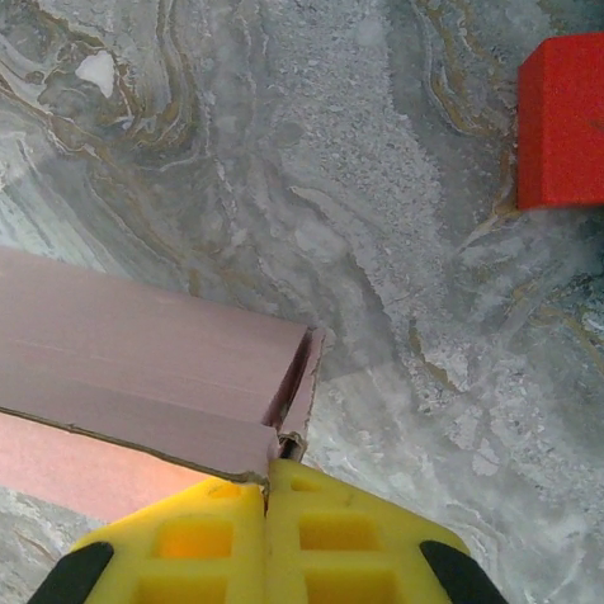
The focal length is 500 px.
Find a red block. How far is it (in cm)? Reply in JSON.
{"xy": [576, 80], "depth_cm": 17.7}
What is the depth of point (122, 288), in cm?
23.2
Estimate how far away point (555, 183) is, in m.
0.181
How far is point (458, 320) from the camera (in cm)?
22.0
